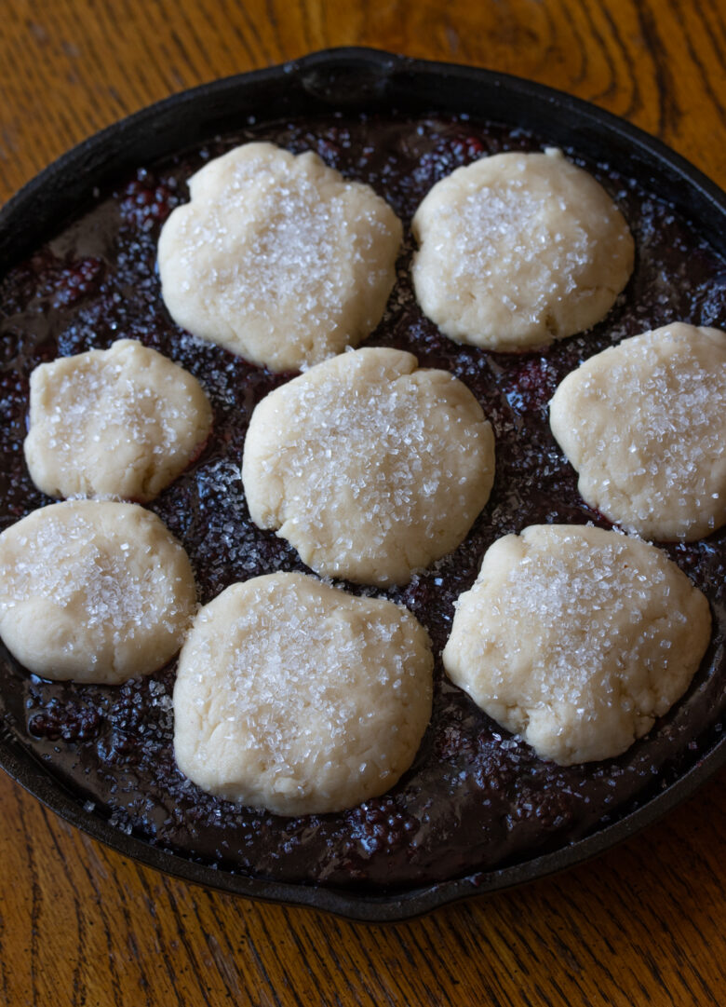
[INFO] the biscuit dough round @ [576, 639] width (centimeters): 7.5
